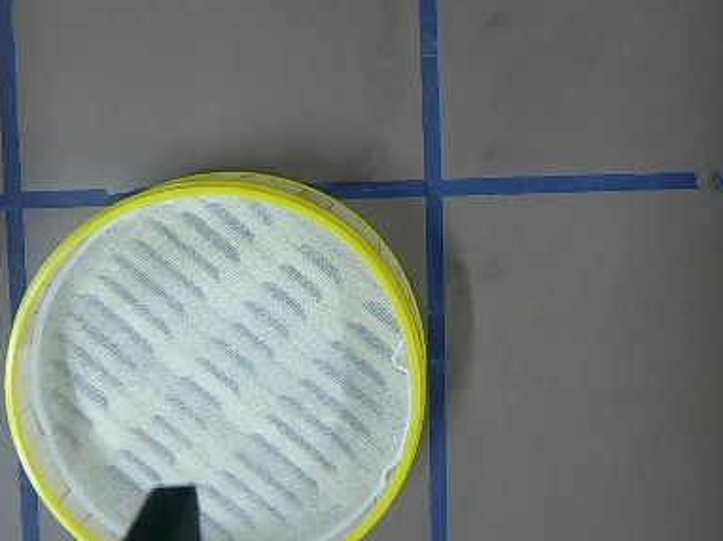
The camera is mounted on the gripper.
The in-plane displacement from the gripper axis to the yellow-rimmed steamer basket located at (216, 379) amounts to 5 in to the left and 3 in down.
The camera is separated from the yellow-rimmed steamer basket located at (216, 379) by 19 in.
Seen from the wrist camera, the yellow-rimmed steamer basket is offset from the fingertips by 5 in to the left.
